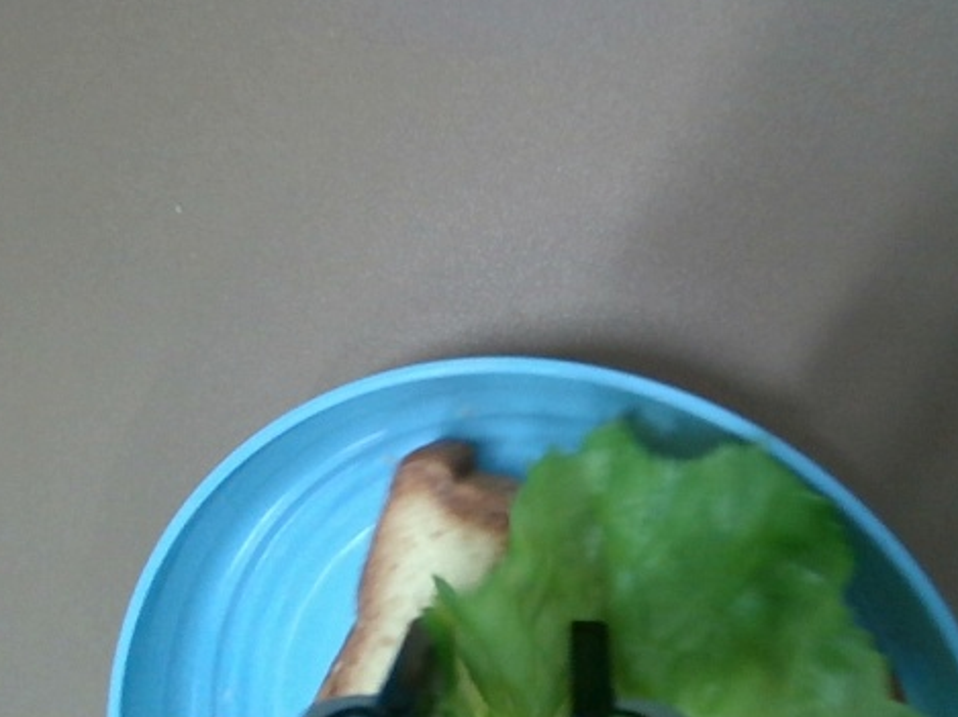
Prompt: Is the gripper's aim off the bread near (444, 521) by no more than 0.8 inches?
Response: No

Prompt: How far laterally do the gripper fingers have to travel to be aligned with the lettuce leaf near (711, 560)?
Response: About 3.7 centimeters to the right.

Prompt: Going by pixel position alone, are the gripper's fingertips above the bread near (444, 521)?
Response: No.

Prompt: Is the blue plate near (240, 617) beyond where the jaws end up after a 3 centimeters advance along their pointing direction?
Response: Yes

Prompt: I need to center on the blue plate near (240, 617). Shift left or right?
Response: Hmm, left.

